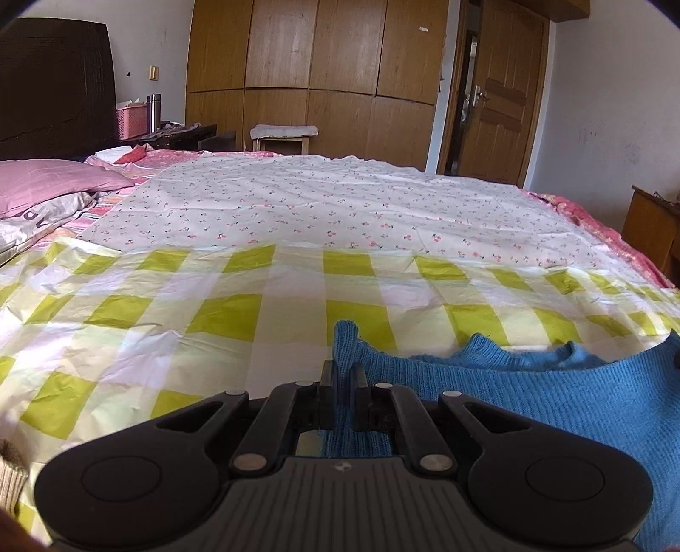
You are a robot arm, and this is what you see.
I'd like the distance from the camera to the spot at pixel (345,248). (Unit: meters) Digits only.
0.400
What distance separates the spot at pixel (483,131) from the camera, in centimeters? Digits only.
219.8
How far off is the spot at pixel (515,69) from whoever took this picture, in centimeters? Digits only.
191.5
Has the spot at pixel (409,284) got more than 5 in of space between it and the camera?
yes
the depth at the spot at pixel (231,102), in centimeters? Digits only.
171.8
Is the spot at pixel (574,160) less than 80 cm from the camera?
no
